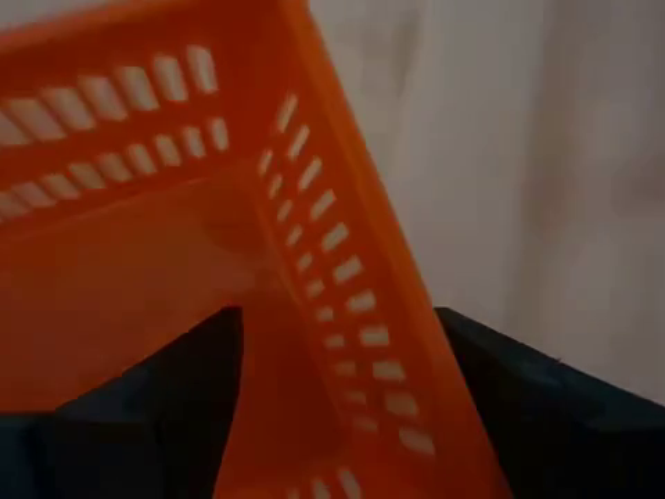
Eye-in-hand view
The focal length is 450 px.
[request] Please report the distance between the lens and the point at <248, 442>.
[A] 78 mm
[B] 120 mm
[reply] B
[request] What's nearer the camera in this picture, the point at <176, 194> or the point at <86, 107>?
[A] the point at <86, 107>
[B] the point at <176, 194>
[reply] A
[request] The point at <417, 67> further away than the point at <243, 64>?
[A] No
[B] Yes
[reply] B
